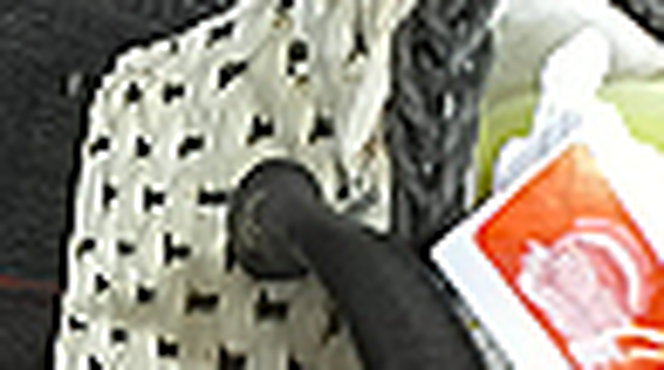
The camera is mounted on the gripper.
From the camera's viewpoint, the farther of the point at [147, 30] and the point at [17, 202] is the point at [147, 30].
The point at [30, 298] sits 374 mm from the camera.
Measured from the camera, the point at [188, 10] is 448 mm away.
